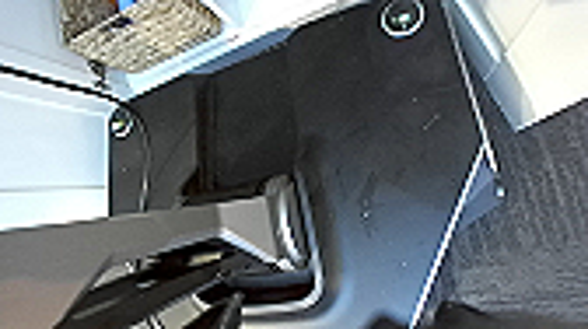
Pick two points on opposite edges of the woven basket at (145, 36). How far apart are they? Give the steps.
True size ≈ 34.8 cm
Opposite edges: (64, 36), (211, 36)
Size in pixels = 211 - 64 = 147 px
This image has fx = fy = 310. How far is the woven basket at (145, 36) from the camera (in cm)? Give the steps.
Distance from the camera = focal length × true size / size in pixels = 310 × 34.8 / 147 = 73.4 cm
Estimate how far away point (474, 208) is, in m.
0.394
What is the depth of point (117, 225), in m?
0.201
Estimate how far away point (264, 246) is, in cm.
33.2
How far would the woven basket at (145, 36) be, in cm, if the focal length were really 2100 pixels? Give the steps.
Distance from the camera = focal length × true size / size in pixels = 2100 × 34.8 / 147 = 497.1 cm
